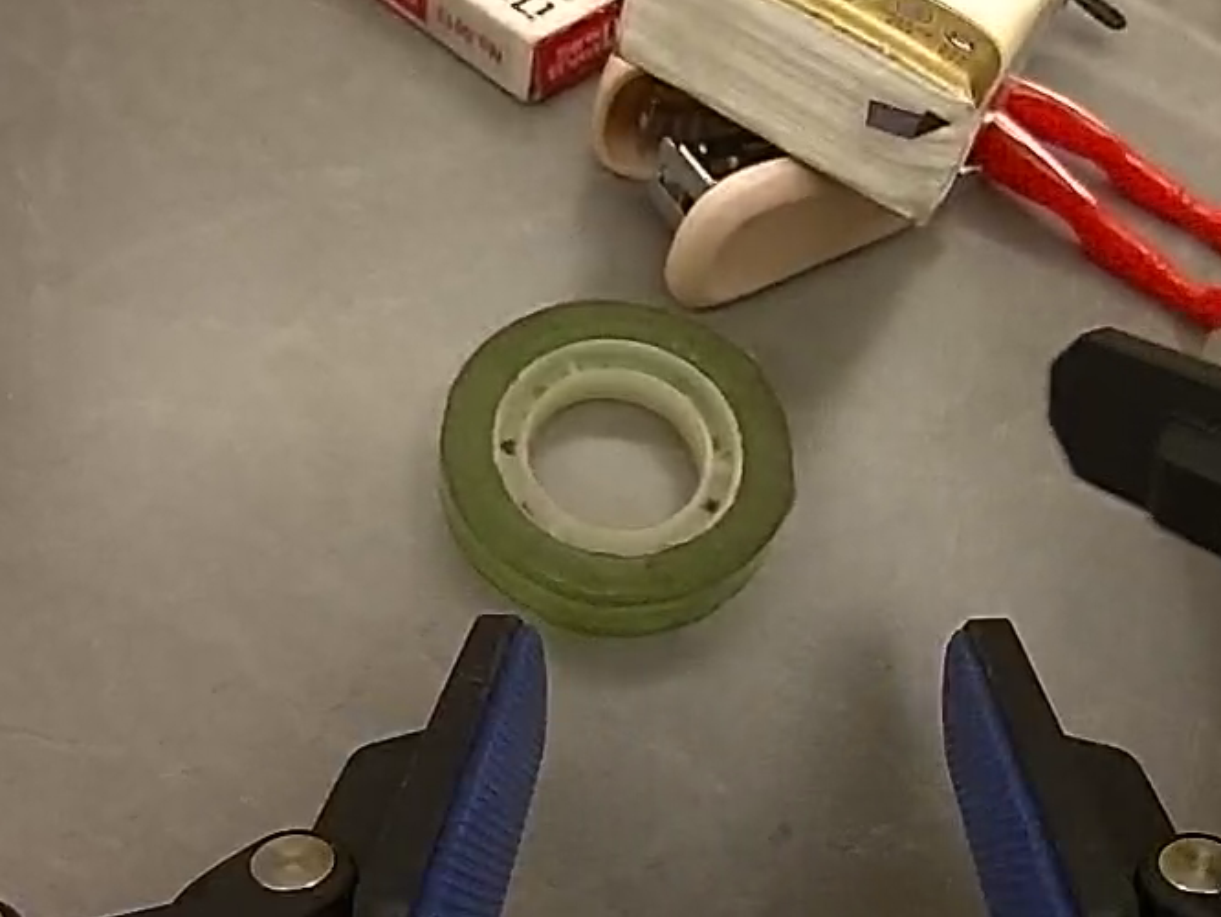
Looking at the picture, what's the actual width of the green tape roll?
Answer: 46mm
